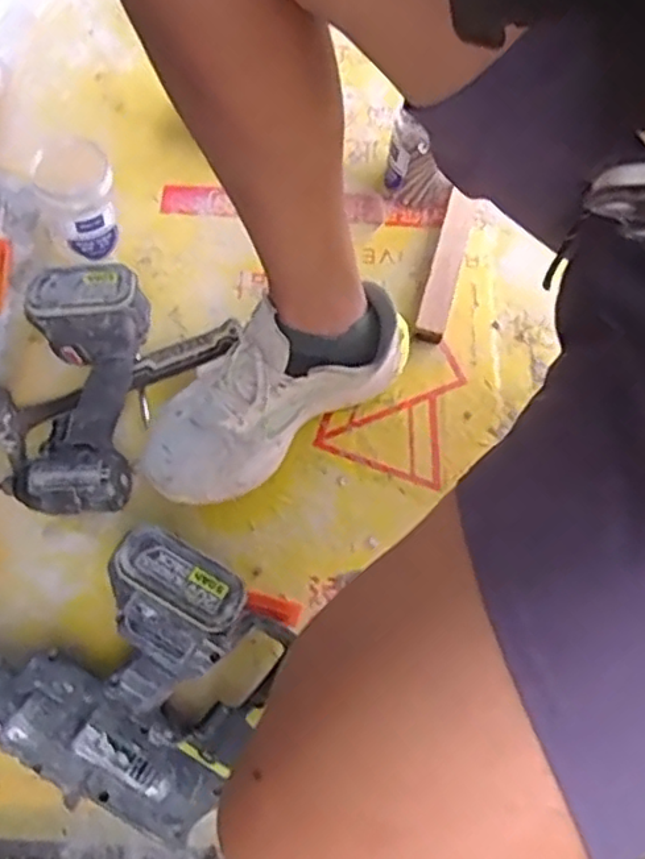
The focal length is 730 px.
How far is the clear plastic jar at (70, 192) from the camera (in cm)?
79.3
